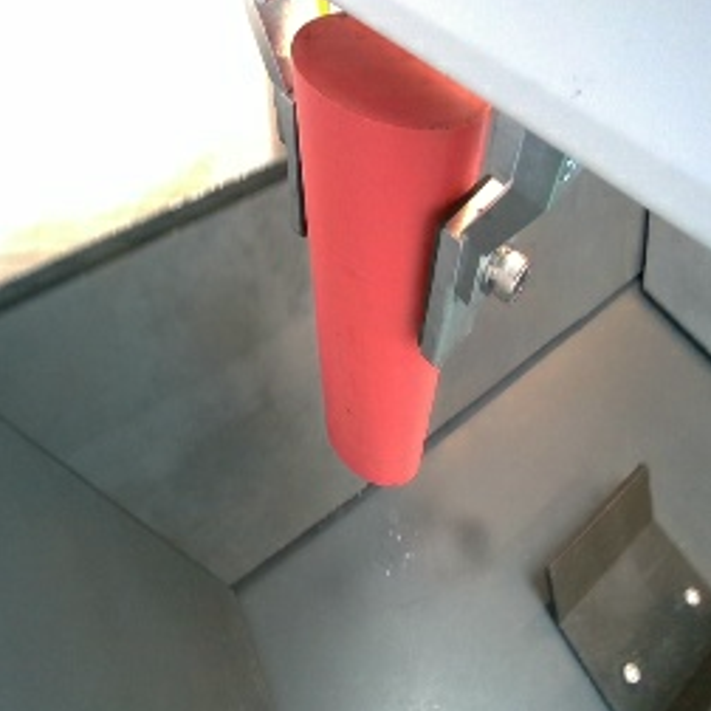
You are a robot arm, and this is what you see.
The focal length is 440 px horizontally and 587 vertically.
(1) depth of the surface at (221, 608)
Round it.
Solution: 32 cm.
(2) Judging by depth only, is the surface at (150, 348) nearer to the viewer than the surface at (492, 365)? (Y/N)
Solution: Y.
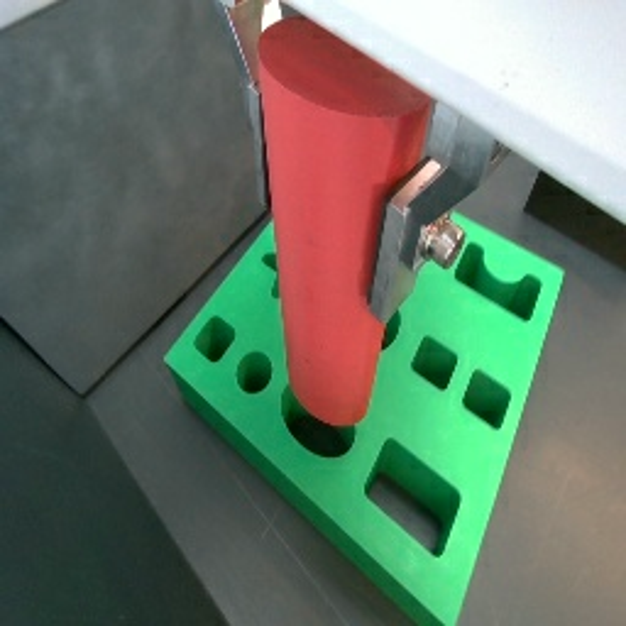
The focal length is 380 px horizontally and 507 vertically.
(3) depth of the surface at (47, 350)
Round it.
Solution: 31 cm.
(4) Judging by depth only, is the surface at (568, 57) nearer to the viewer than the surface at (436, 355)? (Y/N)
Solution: Y.
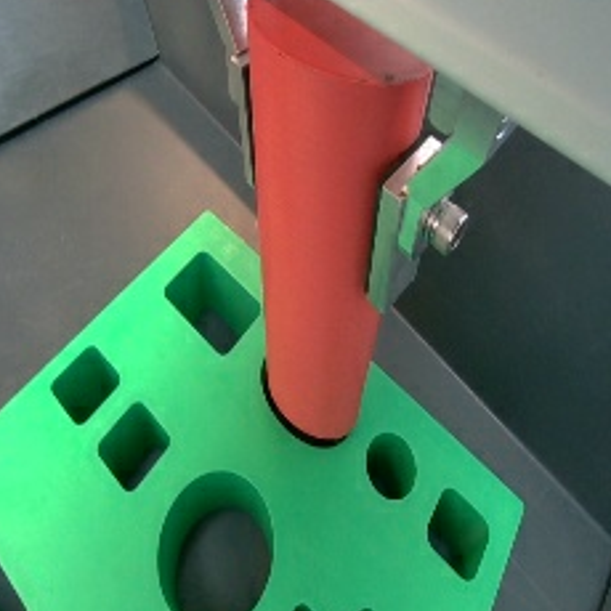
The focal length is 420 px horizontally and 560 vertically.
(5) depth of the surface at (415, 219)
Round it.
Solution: 12 cm.
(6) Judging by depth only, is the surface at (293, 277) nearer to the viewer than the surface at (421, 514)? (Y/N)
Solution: Y.
